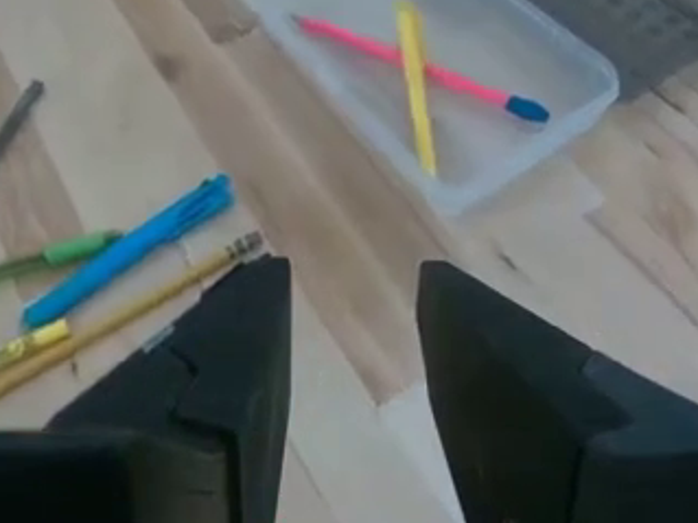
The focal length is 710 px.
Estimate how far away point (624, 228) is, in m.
0.388
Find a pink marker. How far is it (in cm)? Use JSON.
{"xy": [528, 108], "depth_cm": 42.2}
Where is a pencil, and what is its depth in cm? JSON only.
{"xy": [16, 375], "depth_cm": 36.3}
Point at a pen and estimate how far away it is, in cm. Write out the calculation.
Position in the image: (206, 202)
Endpoints: (25, 320), (229, 186)
Size in the image = sqrt((229 - 25)^2 + (320 - 186)^2) = 244 px
True size: about 13.2 cm
Depth = focal length * true size / size in the image = 710 * 13.2 / 244 = 38.4 cm
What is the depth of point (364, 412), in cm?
34.2
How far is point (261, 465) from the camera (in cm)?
7.4
